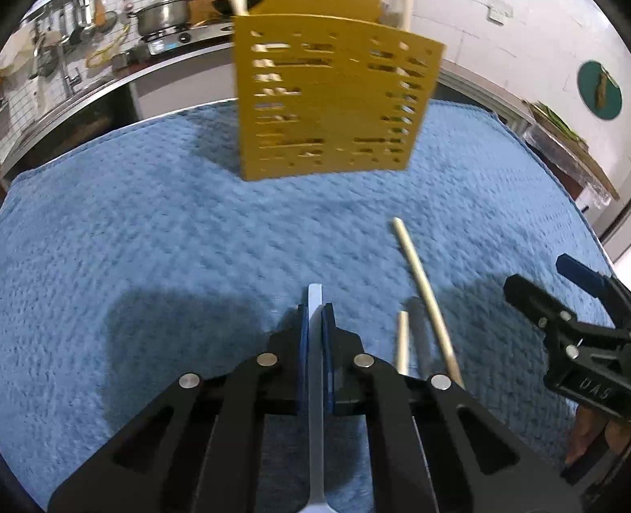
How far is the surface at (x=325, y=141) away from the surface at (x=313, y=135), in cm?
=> Best guess: 1.2 centimeters.
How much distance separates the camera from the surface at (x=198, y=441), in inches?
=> About 1.9 inches from the camera.
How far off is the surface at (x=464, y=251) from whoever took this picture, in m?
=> 0.171 meters or so.
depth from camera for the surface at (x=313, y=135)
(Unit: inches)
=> About 6.7 inches.
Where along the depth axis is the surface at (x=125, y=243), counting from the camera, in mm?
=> It's roughly 145 millimeters from the lens.
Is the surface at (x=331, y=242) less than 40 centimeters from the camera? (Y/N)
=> Y
